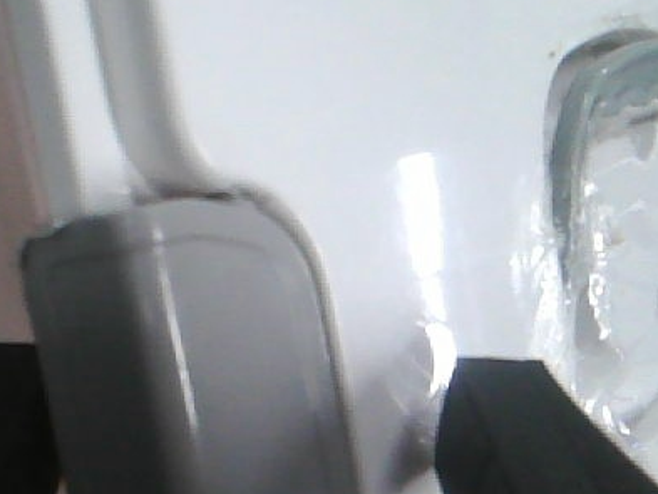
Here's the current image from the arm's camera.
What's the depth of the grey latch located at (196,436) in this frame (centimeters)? 8.6 cm
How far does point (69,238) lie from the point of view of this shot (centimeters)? 8.3 cm
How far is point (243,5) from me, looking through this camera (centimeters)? 10.0 cm
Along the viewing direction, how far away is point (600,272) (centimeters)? 17.1 cm
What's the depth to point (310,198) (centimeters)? 10.7 cm
